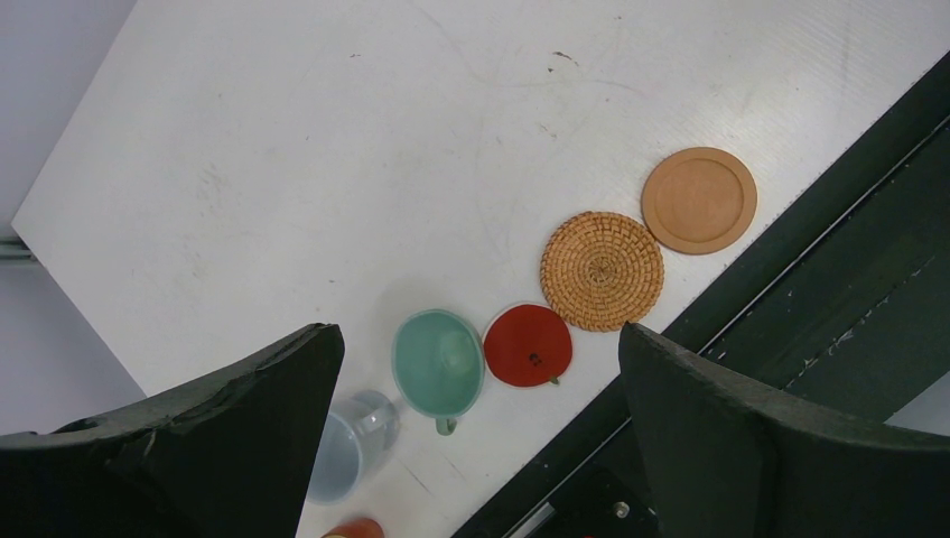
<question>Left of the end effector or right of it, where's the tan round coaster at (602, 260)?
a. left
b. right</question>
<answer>b</answer>
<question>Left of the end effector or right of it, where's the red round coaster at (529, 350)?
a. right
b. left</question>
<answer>a</answer>
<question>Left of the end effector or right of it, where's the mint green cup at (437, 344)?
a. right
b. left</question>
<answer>b</answer>
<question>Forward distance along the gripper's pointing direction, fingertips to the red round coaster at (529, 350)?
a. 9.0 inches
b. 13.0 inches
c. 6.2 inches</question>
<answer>c</answer>
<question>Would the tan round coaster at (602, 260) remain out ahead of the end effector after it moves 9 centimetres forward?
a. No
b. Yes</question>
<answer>b</answer>
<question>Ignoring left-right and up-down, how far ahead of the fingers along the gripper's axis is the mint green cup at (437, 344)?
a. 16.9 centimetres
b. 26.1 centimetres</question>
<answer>a</answer>
